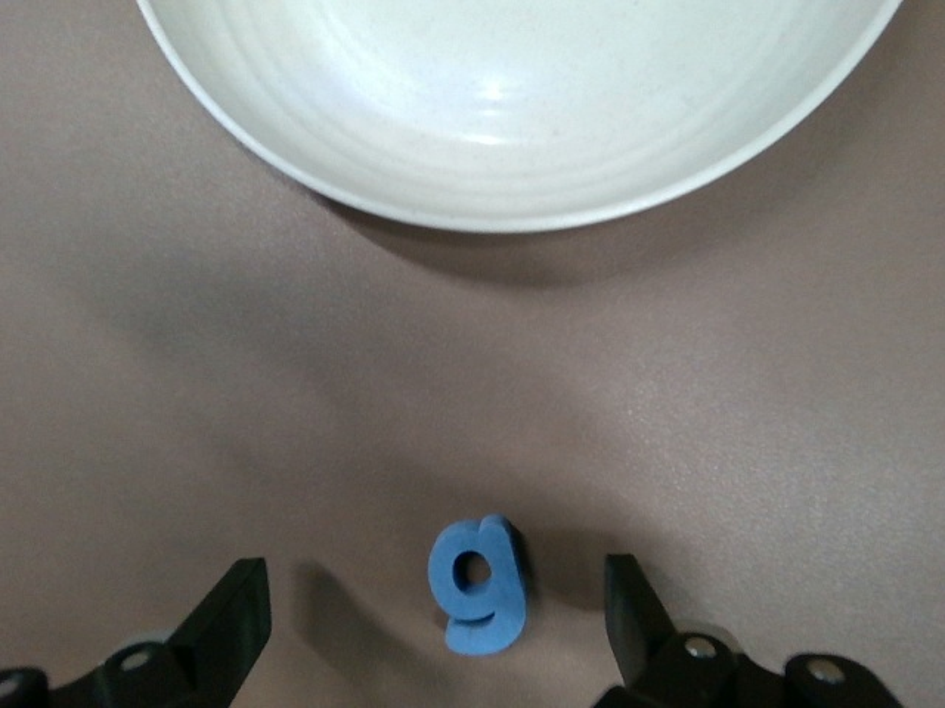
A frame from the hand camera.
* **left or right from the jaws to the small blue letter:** Right.
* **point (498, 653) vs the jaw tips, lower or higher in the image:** Lower.
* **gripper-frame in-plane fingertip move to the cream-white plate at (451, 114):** Right by 0.4 centimetres; up by 12.6 centimetres.
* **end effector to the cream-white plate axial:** 0.5 centimetres.
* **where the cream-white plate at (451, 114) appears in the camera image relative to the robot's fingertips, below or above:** Above.
